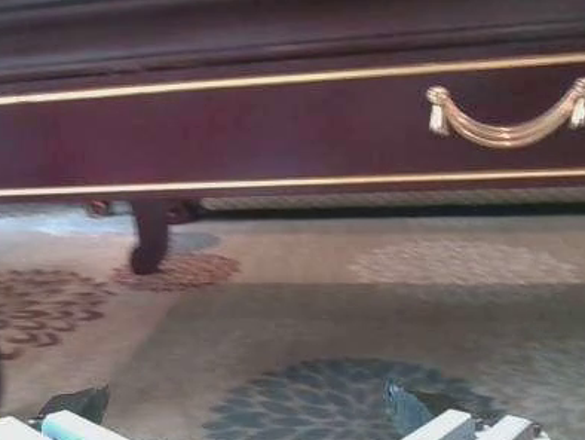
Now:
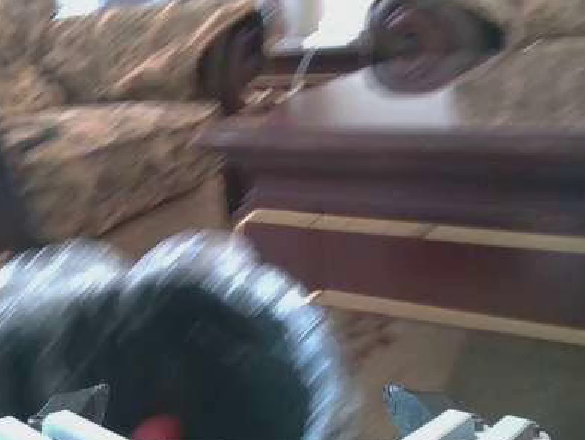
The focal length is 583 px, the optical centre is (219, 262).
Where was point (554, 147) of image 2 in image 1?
out of view
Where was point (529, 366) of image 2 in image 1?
[226, 317]
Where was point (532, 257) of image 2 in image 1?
[114, 107]
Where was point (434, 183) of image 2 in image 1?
[12, 38]
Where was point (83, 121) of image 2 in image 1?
out of view
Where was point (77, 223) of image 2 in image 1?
out of view
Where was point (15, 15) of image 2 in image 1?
out of view
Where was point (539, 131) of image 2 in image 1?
out of view
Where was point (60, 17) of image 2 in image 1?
out of view
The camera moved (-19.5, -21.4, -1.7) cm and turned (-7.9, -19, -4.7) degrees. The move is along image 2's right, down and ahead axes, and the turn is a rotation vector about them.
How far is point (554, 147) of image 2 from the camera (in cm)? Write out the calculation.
Match in image 1: out of view, so can't triangulate
Estimated depth ≈ 46.5 cm
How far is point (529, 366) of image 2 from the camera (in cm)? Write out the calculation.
Match in image 1: (226, 317)
Lens distortion: small
Corrected for the turn = (226, 317) rotated by (7.9, 19, 4.7) degrees = (426, 245)
Parallax in y = 245 − 366 = -121 px
Pixels from centre = 245 − 262 = -17 px
Depth = (focal length × move down − pixels from centre × move ahead) / parallax = (583 × (-21.4) − (-17) × (-1.7)) / (-121) = (-12476.2 − 28.9) / (-121) = -12505.1 / (-121) = 103.3 cm
